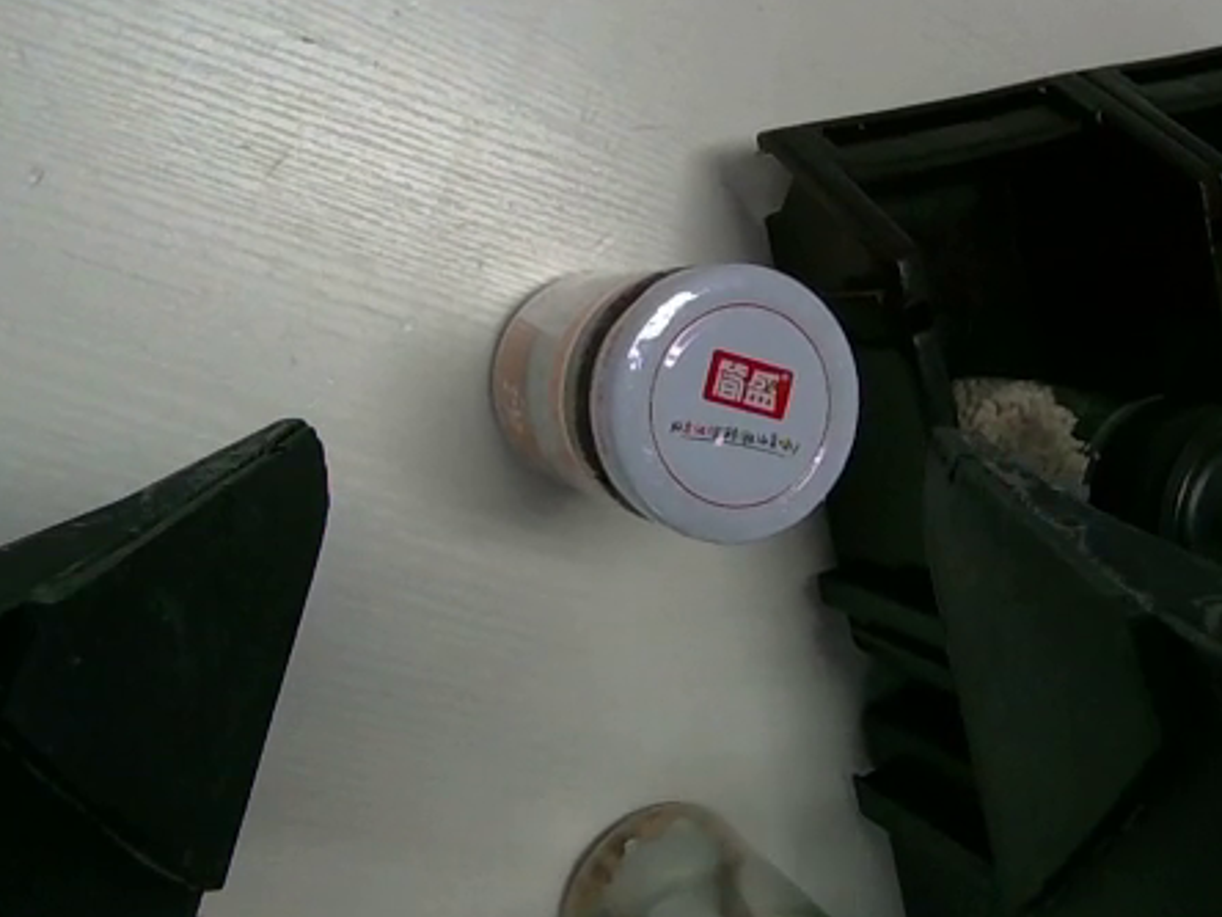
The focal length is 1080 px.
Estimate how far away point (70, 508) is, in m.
0.264
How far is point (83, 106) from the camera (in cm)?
26.4
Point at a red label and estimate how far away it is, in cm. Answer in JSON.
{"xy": [744, 384], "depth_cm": 23.3}
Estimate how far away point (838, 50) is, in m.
0.354
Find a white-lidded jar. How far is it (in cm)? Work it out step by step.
Pixel: (689, 395)
Edge pixels: (675, 271), (675, 530)
Size in pixels = 530 - 271 = 259 px
Real size ≈ 5.5 cm
Distance = focal length · real size / size in pixels = 1080 · 5.5 / 259 = 22.9 cm
